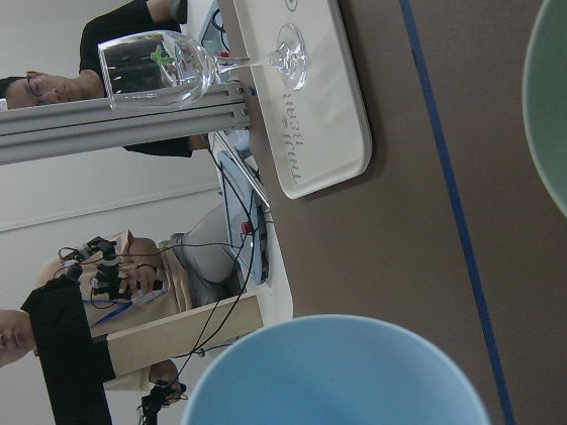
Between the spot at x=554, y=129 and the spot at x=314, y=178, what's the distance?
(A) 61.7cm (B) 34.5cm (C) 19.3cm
B

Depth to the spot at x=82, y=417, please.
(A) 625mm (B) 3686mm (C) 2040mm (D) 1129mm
D

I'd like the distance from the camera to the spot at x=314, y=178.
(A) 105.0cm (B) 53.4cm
B

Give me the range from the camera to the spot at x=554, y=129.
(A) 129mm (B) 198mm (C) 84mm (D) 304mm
B

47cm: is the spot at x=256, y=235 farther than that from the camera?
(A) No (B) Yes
B

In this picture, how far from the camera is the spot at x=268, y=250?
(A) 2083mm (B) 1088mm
B

